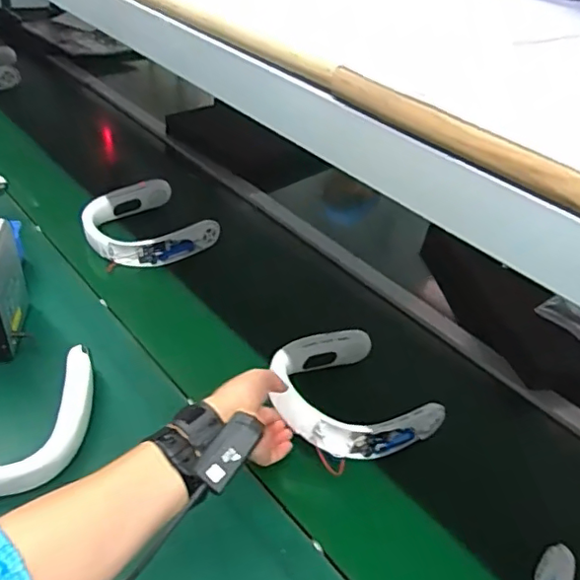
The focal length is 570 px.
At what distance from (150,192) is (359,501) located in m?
0.725

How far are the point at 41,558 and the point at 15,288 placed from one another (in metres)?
0.456

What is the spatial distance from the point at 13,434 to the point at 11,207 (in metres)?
0.495

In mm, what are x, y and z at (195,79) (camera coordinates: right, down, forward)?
(-81, -176, 492)

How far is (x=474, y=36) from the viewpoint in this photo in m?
0.947

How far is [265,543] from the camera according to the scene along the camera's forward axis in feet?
1.916

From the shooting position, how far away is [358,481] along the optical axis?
65.7 centimetres

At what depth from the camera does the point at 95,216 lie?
40.00 inches

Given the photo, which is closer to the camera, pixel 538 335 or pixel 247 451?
pixel 247 451

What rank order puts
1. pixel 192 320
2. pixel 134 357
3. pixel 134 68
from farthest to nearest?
pixel 134 68
pixel 192 320
pixel 134 357

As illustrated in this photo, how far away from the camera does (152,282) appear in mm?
1021

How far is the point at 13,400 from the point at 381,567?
49.7cm

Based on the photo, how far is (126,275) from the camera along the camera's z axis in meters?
1.010

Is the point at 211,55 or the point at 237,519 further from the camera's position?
the point at 237,519

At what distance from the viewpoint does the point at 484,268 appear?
43.70 inches

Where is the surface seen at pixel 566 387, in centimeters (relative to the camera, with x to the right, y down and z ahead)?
(46.6, 16.7, 97.3)

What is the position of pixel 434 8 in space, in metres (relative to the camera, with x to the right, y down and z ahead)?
(0.224, -0.437, 0.944)

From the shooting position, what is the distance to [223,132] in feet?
4.690

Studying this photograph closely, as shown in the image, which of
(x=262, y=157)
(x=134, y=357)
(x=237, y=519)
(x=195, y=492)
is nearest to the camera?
(x=195, y=492)

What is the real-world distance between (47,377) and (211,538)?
1.079 feet

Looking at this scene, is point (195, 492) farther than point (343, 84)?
Yes

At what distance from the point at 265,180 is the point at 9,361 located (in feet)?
2.732

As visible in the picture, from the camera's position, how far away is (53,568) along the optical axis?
15.78 inches
